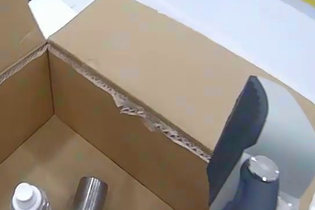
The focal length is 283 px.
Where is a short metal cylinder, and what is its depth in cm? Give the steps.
Location: (91, 201)
Edge pixels: (73, 197), (104, 205)
Span in pixels = sqrt((104 - 73)^2 + (205 - 197)^2) = 32 px
True span ≈ 3.7 cm
Distance from the camera = focal length * true span / span in pixels = 283 * 3.7 / 32 = 32.7 cm
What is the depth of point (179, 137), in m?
0.27
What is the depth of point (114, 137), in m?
0.34
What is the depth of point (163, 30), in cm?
33.4
